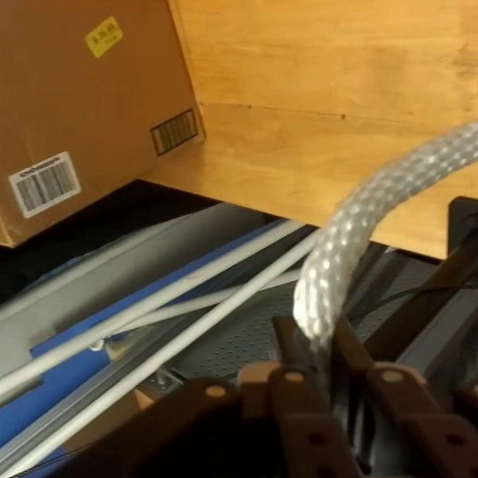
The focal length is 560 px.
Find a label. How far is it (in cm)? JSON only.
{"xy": [46, 181], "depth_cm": 62.5}
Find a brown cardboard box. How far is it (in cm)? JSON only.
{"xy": [60, 78], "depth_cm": 61.0}
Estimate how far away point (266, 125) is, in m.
0.683
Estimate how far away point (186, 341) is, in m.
1.243
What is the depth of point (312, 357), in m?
0.145
